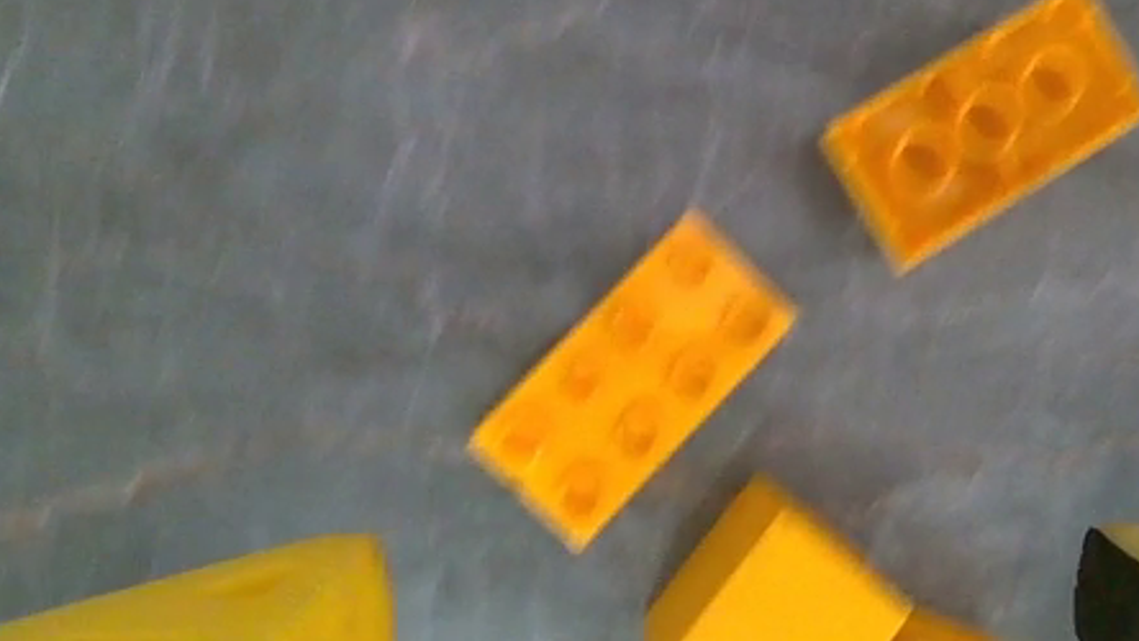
Robot gripper fingers open to 2cm: is the orange lego near (1029, 96) too wide to fit between them?
Yes
The yellow brick near (773, 621) doesn't move. Which direction in the frame, up or down, does the orange lego near (1029, 96) have to travel to reach it?
Down
Toward the orange lego near (1029, 96): must the yellow brick near (773, 621) shift left or right in the frame?
Right
